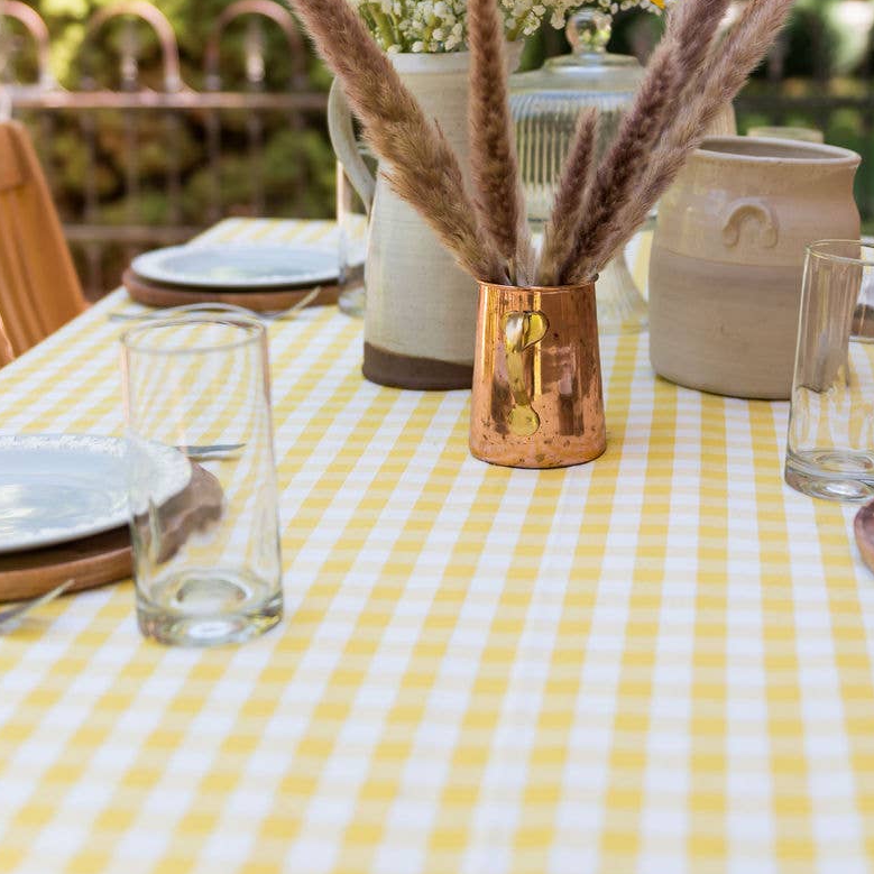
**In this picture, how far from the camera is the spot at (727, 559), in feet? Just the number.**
4.8

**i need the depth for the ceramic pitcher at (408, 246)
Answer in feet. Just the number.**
5.7

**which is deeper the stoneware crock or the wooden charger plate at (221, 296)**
wooden charger plate

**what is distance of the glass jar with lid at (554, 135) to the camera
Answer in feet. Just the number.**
6.2

